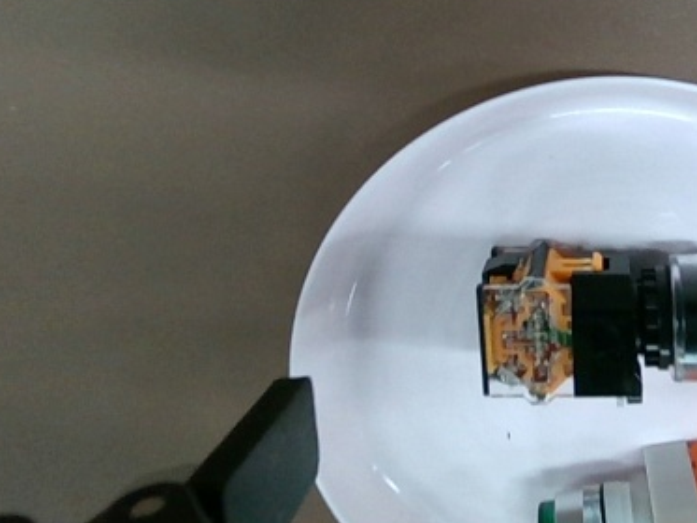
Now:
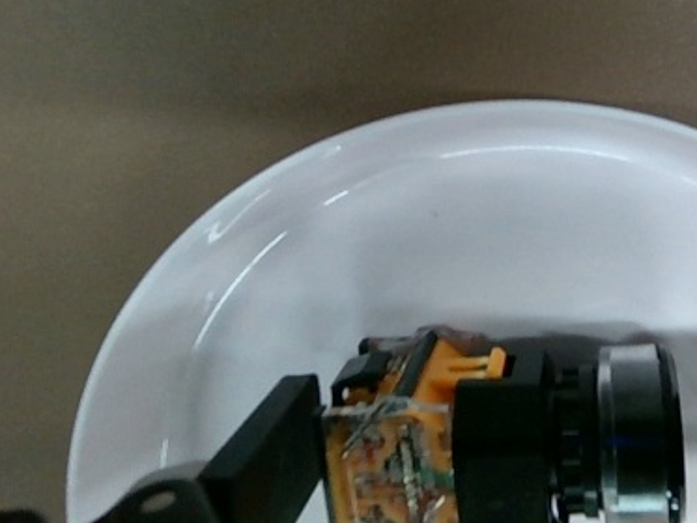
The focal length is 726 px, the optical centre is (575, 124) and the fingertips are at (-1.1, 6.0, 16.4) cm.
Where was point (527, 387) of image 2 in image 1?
[622, 276]
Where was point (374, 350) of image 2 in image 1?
[502, 254]
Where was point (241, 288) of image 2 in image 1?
[408, 211]
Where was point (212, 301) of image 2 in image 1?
[388, 220]
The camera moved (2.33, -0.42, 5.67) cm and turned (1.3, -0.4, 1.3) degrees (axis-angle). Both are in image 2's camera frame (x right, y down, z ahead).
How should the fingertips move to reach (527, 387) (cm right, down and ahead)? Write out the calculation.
Same point in image 1: (622, 276)
Lens distortion: small
With the camera's turn undone = (622, 276) rotated by (-1.3, 0.4, -1.3) degrees = (631, 292)
Shift in x = 631 - 527 = 104 px
Pixels from centre = 631 - 575 = 56 px
Depth = (focal length * move right - pixels from centre * move ahead) / shift = (726 * 2.33 - 56 * 5.67) / 104 = (1691.58 - 317.52) / 104 = 1374.06 / 104 = 13.2 cm
Right of the camera = (x - centre x) * depth / focal length = (527 - 575) * 13.2 / 726 = -0.9 cm
Down from the camera = (y - centre y) * depth / focal length = (387 - 124) * 13.2 / 726 = 4.8 cm
From the fingertips = (right, down, depth) - fingertips = (-0.9, 4.8, 13.2) - (-1.1, 6.0, 16.4) = (0.2, -1.2, -3.2) cm
Would the fingertips close on that exact spot? maybe
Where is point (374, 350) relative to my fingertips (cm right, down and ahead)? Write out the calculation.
Same point in image 1: (502, 254)
Lens distortion: small
With the camera's turn undone = (502, 254) rotated by (-1.3, 0.4, -1.3) degrees = (510, 273)
Shift in x = 510 - 374 = 136 px
Pixels from centre = 510 - 575 = -65 px
Depth = (focal length * move right - pixels from centre * move ahead) / shift = (726 * 2.33 - (-65) * 5.67) / 136 = (1691.58 - (-368.55)) / 136 = 2060.13 / 136 = 15.1 cm
Right of the camera = (x - centre x) * depth / focal length = (374 - 575) * 15.1 / 726 = -4.2 cm
Down from the camera = (y - centre y) * depth / focal length = (350 - 124) * 15.1 / 726 = 4.7 cm
From the fingertips = (right, down, depth) - fingertips = (-4.2, 4.7, 15.1) - (-1.1, 6.0, 16.4) = (-3.1, -1.3, -1.3) cm
Would the fingertips close on that exact spot? maybe
